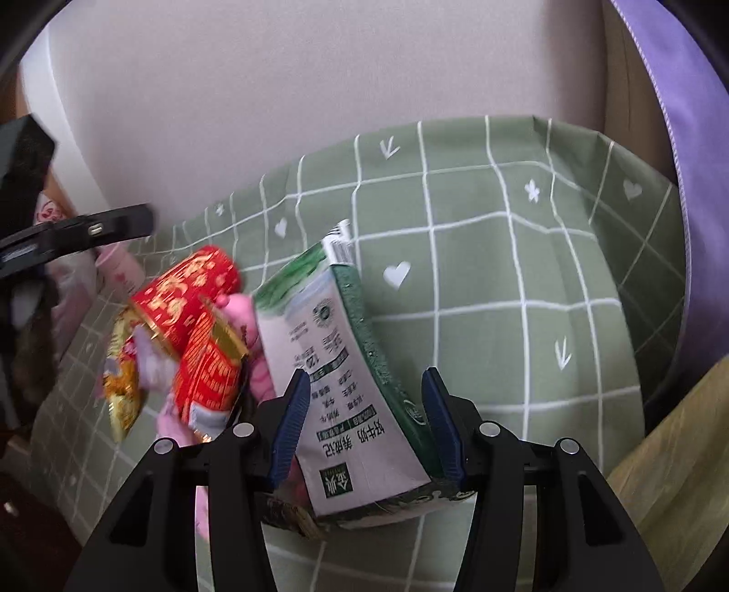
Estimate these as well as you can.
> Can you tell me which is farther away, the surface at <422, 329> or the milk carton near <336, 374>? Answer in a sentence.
Between the milk carton near <336, 374> and the surface at <422, 329>, the one that lies farther from the camera is the surface at <422, 329>.
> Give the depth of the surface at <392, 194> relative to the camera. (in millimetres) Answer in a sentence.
In this image, the depth of the surface at <392, 194> is roughly 169 millimetres.
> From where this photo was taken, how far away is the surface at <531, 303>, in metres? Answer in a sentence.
The range from the camera to the surface at <531, 303> is 0.12 metres.
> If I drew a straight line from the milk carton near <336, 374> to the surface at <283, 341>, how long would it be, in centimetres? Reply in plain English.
Straight-line distance, the milk carton near <336, 374> to the surface at <283, 341>: 4 centimetres.
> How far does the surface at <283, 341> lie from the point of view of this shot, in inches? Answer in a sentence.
Measured from the camera, the surface at <283, 341> is 6 inches away.
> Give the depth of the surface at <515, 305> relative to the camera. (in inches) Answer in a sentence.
In this image, the depth of the surface at <515, 305> is roughly 5 inches.
